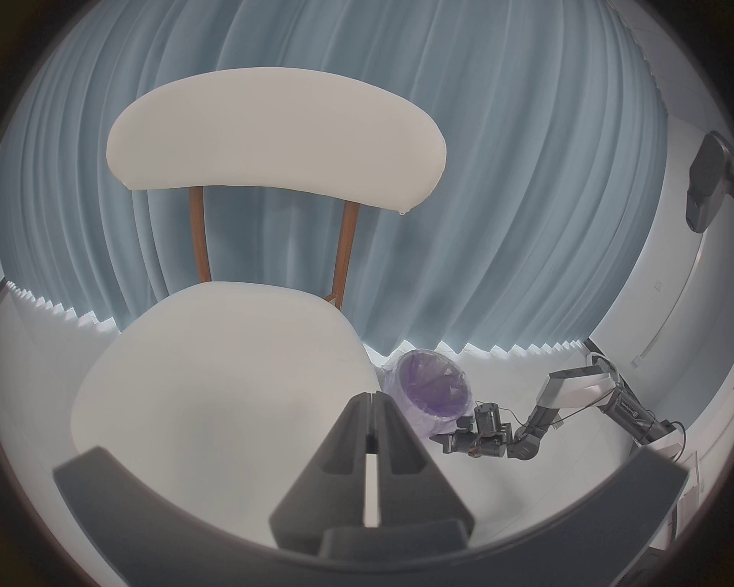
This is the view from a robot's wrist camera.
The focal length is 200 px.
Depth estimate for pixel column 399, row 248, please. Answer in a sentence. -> Pixel column 399, row 248 is at a depth of 0.585 meters.
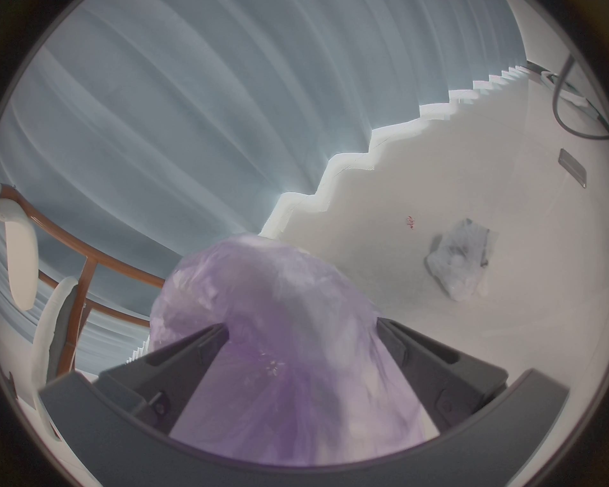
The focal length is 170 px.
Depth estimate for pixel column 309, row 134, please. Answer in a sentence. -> Pixel column 309, row 134 is at a depth of 0.398 meters.
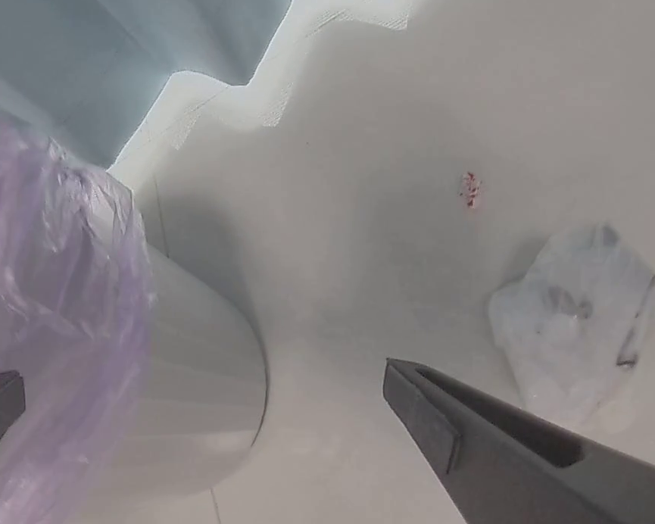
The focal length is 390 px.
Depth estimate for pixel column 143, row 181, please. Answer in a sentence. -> Pixel column 143, row 181 is at a depth of 0.438 meters.
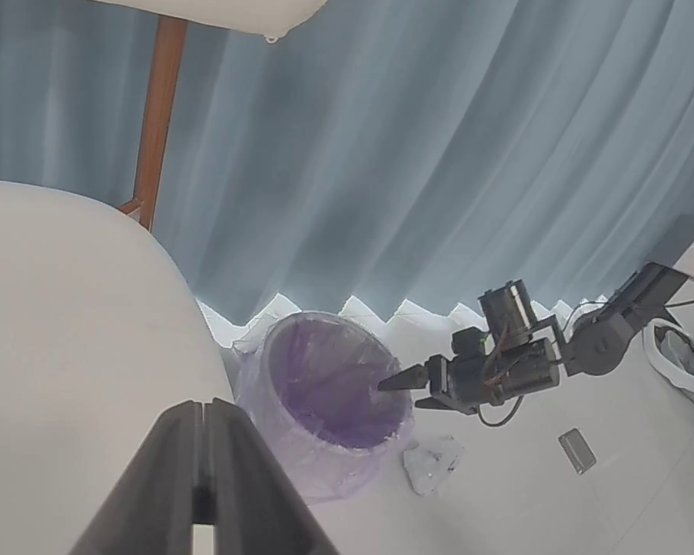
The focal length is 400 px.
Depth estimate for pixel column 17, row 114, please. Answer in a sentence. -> Pixel column 17, row 114 is at a depth of 0.353 meters.
